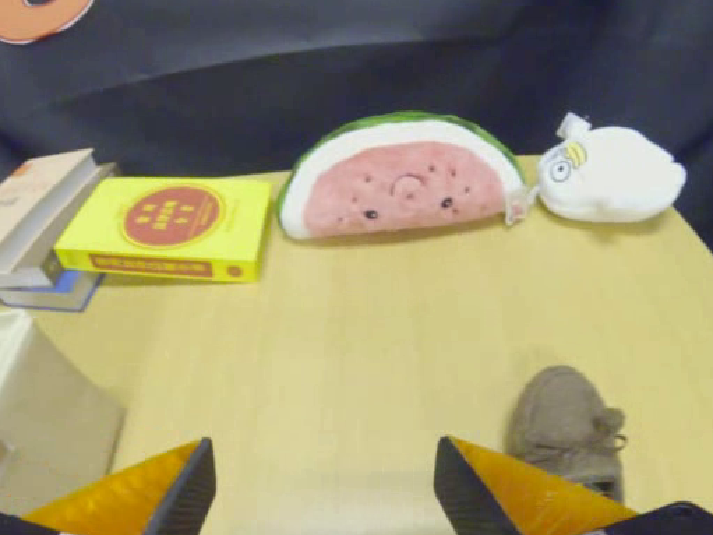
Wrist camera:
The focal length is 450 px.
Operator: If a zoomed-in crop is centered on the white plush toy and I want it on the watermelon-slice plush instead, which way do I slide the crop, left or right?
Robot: Left.
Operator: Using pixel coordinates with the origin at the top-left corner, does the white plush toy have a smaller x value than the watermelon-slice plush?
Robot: No.
